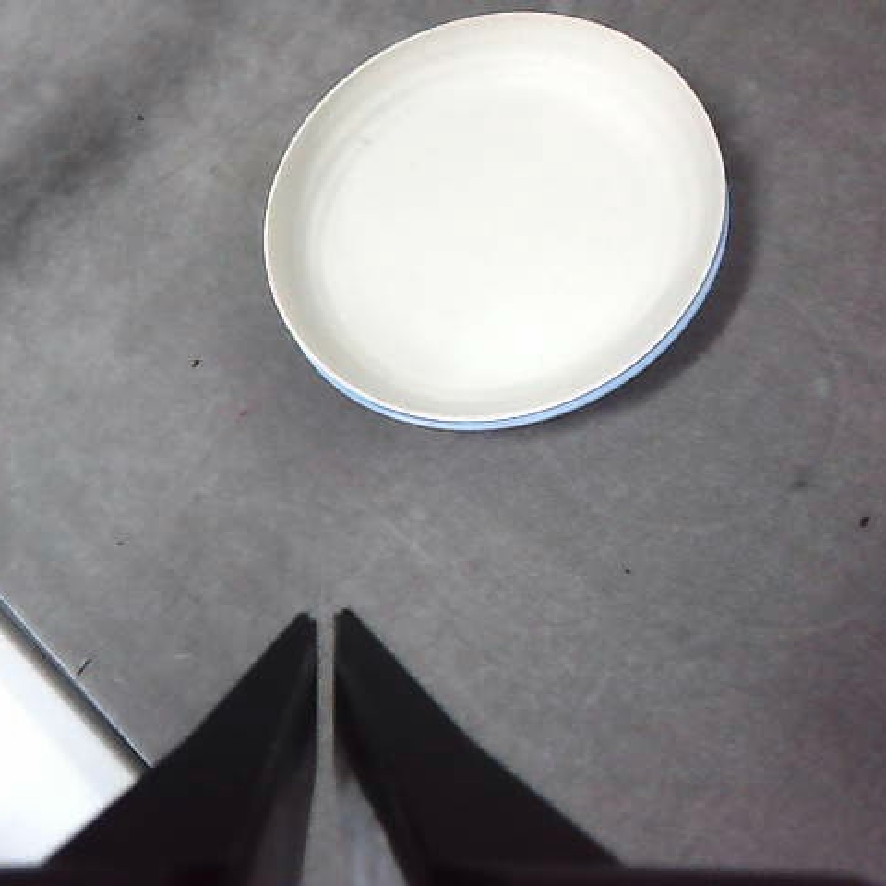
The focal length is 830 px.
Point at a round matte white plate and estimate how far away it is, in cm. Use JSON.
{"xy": [497, 216], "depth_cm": 39.2}
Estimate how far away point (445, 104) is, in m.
0.421
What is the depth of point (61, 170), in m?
0.509
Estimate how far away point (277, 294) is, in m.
0.391
